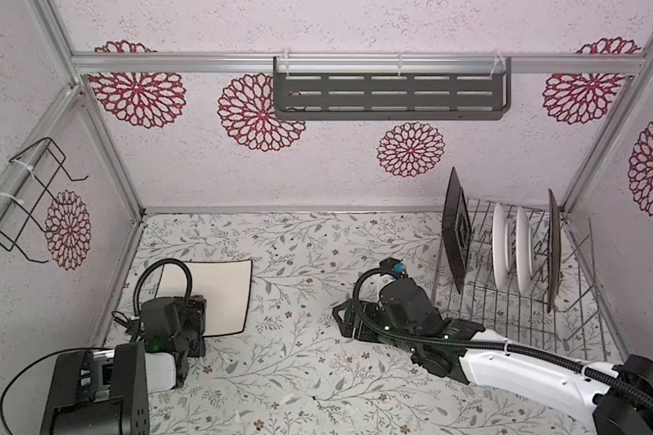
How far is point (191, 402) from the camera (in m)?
0.90
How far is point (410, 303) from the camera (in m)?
0.64
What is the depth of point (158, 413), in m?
0.89
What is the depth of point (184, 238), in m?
1.18
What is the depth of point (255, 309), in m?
1.04
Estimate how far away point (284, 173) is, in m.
1.19
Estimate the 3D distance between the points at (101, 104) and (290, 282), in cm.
58.6
